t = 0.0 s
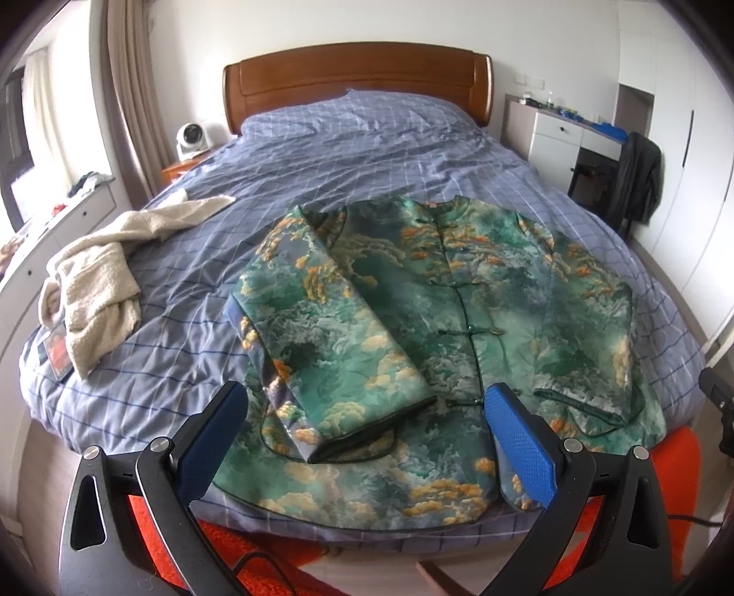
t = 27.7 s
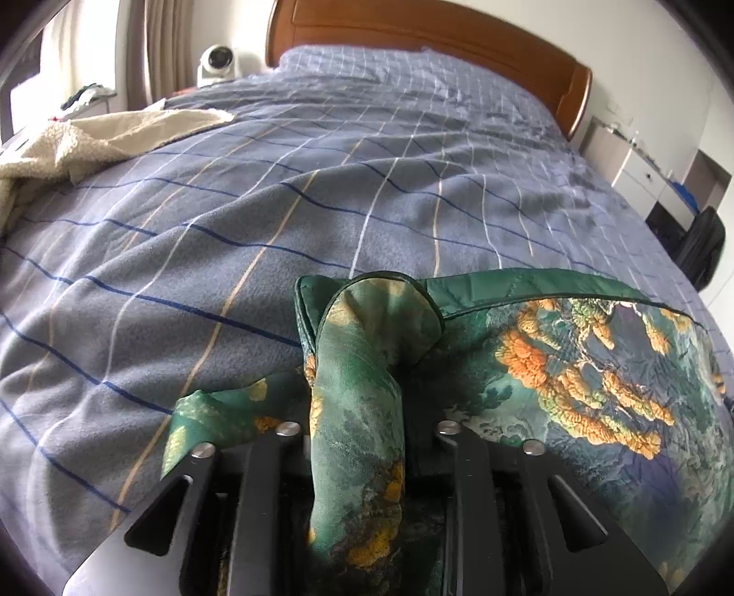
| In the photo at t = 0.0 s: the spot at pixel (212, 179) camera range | 80.1 cm |
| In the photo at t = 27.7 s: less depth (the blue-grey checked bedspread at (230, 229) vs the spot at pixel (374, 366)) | the spot at pixel (374, 366) |
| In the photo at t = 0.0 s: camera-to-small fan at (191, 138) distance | 152.1 cm |
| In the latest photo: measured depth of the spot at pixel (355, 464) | 6.1 cm |
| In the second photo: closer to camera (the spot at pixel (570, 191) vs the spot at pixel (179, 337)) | the spot at pixel (179, 337) |
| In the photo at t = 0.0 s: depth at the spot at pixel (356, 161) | 87.4 cm |
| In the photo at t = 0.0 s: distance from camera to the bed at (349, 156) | 91.6 cm |
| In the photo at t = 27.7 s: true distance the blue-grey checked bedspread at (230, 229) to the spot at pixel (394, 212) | 11.0 cm |
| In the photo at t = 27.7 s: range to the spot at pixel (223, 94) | 42.6 cm |
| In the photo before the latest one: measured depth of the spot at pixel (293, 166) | 85.2 cm |
